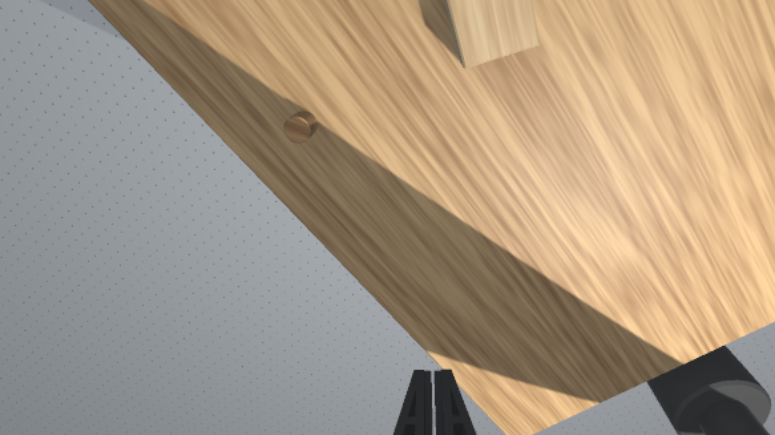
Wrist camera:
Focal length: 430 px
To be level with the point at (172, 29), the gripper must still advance 22.1 cm.
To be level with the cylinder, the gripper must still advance 19.7 cm.
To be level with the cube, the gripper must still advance 17.1 cm.
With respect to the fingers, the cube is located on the right.
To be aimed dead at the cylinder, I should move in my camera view up.
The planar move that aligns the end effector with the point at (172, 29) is 17.3 cm left and 9.0 cm up.
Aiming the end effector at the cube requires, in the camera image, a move up.
